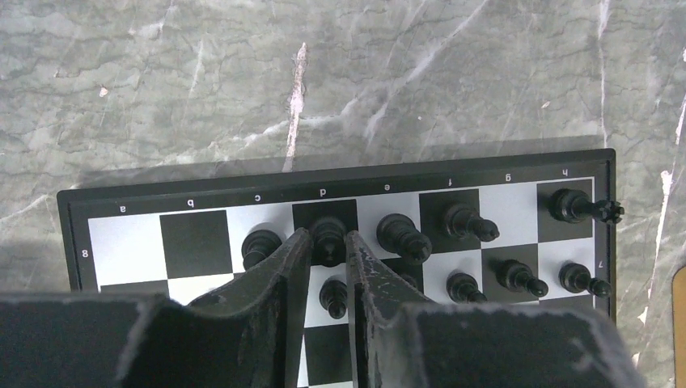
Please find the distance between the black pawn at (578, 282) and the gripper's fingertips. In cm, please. Approximately 13.5 centimeters.
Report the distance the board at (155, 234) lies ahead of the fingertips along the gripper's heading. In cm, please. Approximately 0.9 centimeters.
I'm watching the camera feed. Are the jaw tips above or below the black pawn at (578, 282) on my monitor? Above.
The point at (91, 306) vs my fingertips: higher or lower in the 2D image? Lower.
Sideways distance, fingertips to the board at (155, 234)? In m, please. Left 0.083 meters.
